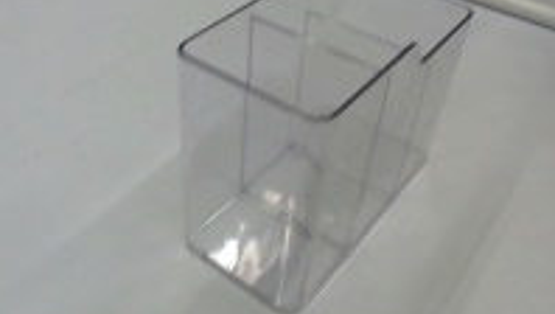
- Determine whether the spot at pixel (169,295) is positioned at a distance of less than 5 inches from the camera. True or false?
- False
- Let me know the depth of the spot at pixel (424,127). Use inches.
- 11.1 inches
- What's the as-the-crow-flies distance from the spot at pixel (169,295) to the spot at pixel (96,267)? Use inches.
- 1.4 inches
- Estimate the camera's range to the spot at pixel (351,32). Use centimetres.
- 29.2 centimetres
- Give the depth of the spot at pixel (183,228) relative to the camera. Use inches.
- 11.1 inches
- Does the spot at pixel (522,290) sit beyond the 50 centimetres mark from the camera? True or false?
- False
